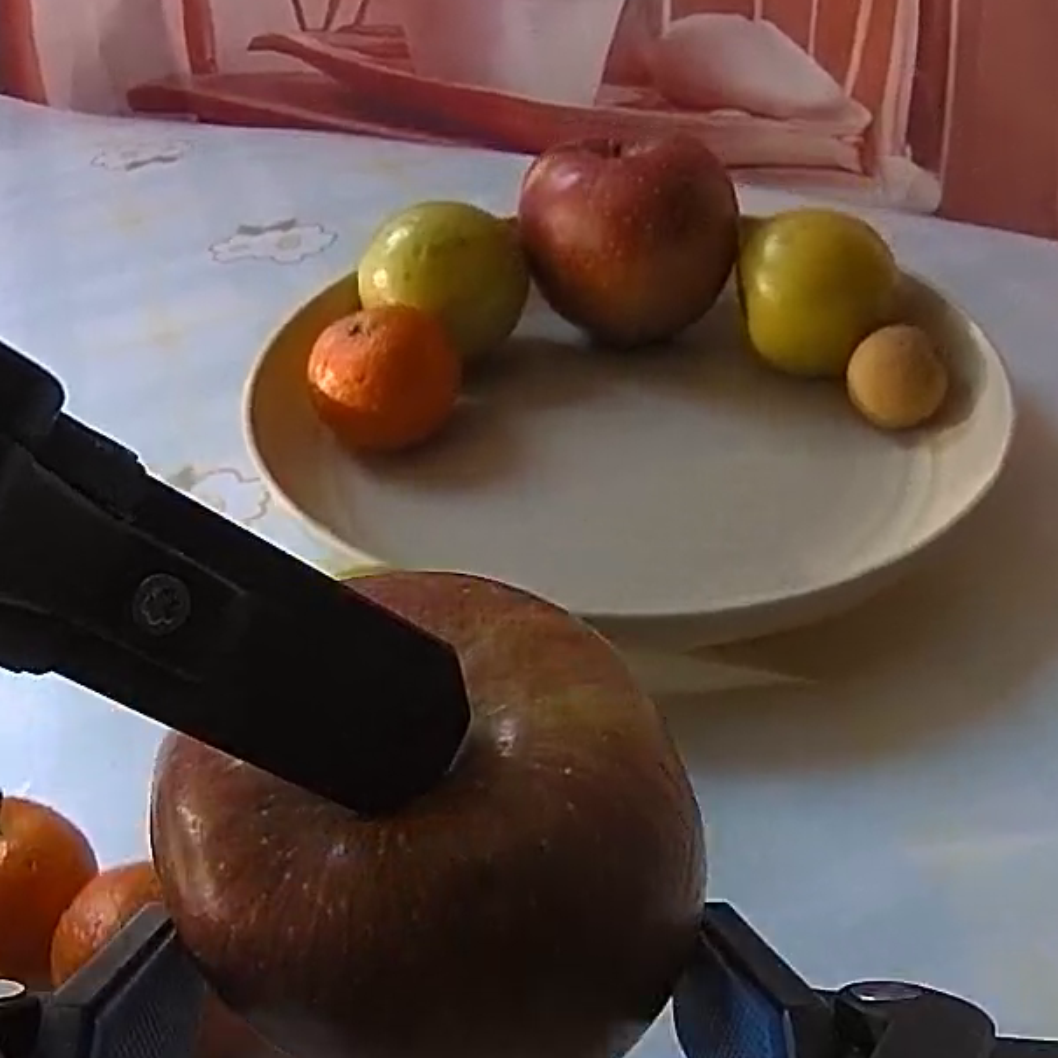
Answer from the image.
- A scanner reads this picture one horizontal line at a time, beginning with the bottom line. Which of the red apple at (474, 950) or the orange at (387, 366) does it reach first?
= the red apple
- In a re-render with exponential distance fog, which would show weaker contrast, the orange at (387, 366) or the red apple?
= the orange
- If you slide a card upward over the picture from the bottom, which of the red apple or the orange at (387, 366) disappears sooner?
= the red apple
